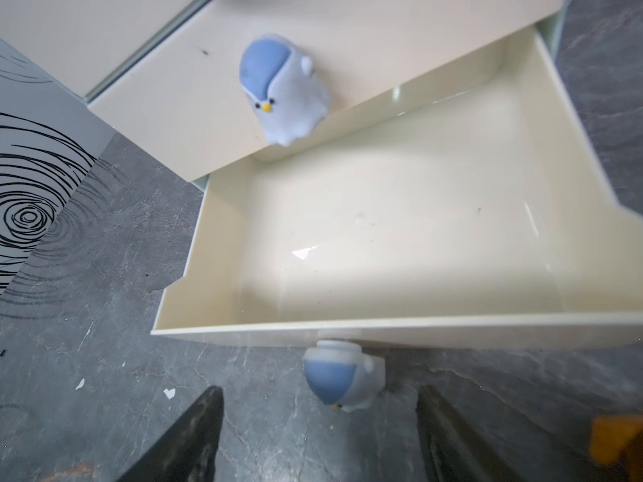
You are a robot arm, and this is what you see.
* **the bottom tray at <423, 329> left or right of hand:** right
